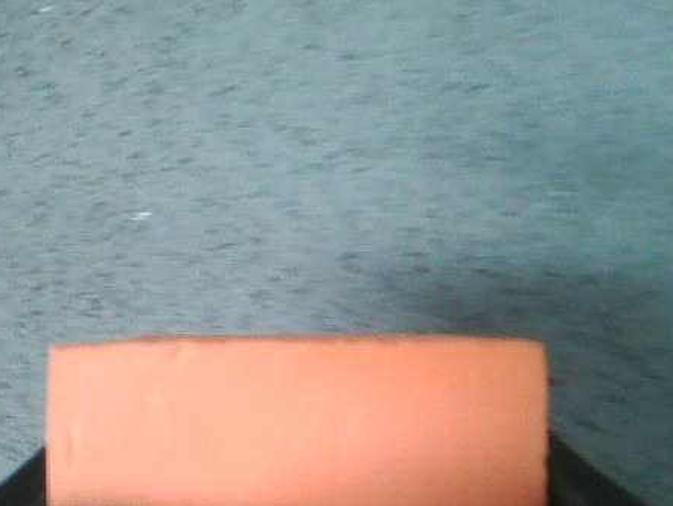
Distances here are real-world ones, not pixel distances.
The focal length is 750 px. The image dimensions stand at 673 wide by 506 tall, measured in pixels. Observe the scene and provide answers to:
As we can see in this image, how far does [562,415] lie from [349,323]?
2.76 inches

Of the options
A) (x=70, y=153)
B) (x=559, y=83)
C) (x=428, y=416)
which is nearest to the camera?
(x=428, y=416)

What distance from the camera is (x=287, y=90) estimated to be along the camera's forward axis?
0.876ft

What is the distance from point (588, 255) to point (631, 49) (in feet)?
0.23

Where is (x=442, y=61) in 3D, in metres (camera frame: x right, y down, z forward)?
(0.036, -0.066, 0.261)

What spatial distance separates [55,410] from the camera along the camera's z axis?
8.6 centimetres

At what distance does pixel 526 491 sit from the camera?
0.08 m

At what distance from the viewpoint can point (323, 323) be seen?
0.812 ft

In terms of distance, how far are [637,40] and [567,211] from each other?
62 mm

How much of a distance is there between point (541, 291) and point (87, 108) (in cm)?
17.5

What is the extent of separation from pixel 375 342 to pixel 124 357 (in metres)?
0.03

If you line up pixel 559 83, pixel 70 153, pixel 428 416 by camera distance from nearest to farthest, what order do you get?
pixel 428 416, pixel 559 83, pixel 70 153

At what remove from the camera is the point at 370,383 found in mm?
85

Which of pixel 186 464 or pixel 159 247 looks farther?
pixel 159 247

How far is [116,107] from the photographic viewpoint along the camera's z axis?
10.84 inches

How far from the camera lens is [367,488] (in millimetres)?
83

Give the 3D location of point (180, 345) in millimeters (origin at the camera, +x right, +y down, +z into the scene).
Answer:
(-18, 11, 86)

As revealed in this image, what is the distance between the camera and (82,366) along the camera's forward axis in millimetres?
86

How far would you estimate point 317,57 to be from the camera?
26.8cm

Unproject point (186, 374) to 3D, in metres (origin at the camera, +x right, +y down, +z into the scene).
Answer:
(-0.017, 0.014, 0.086)

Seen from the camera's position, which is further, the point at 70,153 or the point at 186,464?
the point at 70,153
